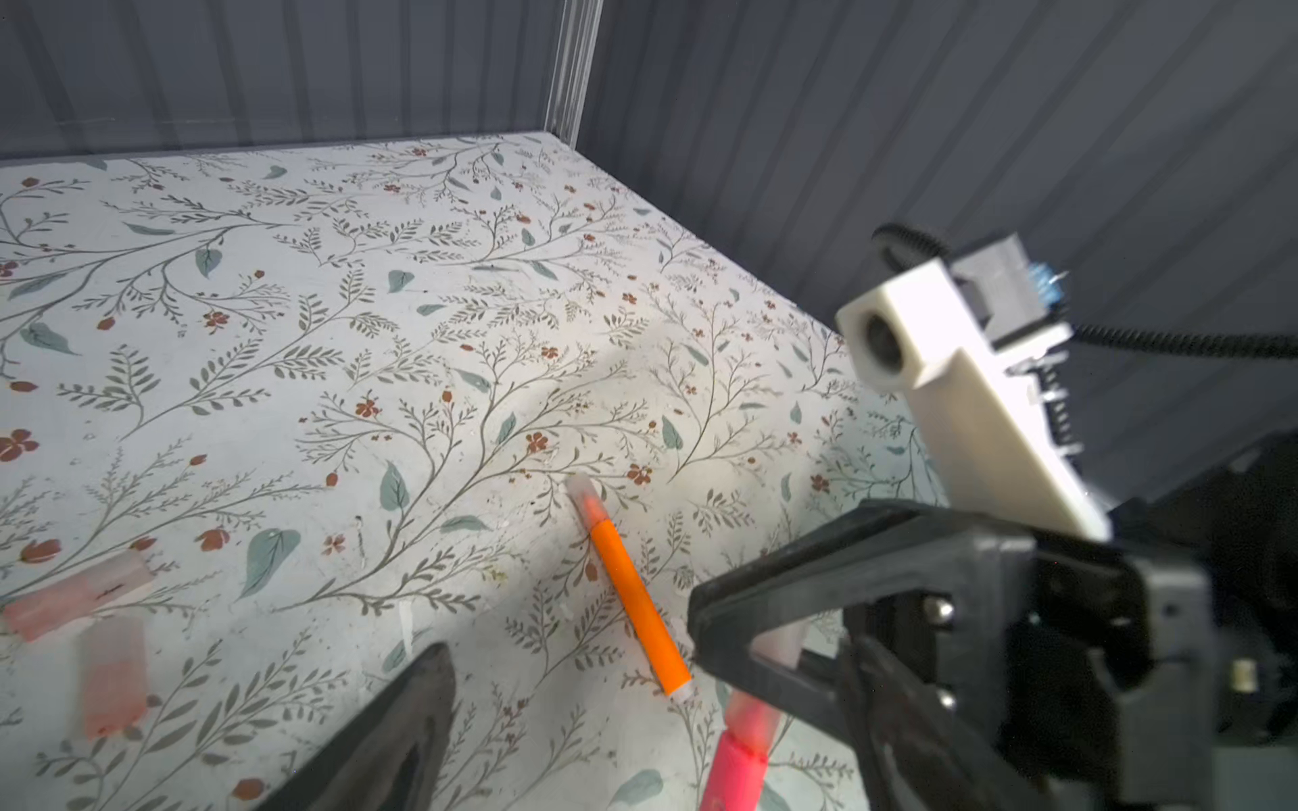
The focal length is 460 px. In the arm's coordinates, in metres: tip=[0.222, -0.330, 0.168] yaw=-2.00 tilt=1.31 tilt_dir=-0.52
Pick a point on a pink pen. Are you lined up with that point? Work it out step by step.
Pink pen: at (734, 779)
Spot straight below the gripper: (532, 807)
Error right in the picture: about 0.044 m
Error up in the picture: about -0.006 m (measured in the arm's xy plane; from this camera angle, the point appears above the landing spot)
Picture right, in the arm's axes = (cos(yaw), sin(yaw)) = (cos(-2.00), sin(-2.00)) = (-0.416, -0.909)
Picture up, in the arm's axes = (-sin(yaw), cos(yaw)) = (0.909, -0.416)
Move = error right * picture right + error up * picture up = 0.044 * (-0.416, -0.909) + (-0.006) * (0.909, -0.416) = (-0.024, -0.037) m
Goal = tip + move = (0.222, -0.330) + (-0.024, -0.037) = (0.198, -0.367) m
Length of the move = sqrt((-0.024)^2 + (-0.037)^2) = 0.044 m
Lined up (within 0.02 m)? 0.044 >= 0.02, so no
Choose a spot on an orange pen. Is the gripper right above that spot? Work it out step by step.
Orange pen: at (636, 603)
Spot straight below the gripper: (532, 807)
Error right in the picture: about 0.040 m
Error up in the picture: about 0.082 m
Picture right, in the arm's axes = (cos(yaw), sin(yaw)) = (cos(-2.00), sin(-2.00)) = (-0.416, -0.909)
Picture up, in the arm's axes = (-sin(yaw), cos(yaw)) = (0.909, -0.416)
Move = error right * picture right + error up * picture up = 0.040 * (-0.416, -0.909) + 0.082 * (0.909, -0.416) = (0.058, -0.070) m
Goal = tip + move = (0.222, -0.330) + (0.058, -0.070) = (0.280, -0.400) m
Length of the move = sqrt(0.058^2 + (-0.070)^2) = 0.091 m
Lined up (within 0.02 m)? 0.091 >= 0.02, so no
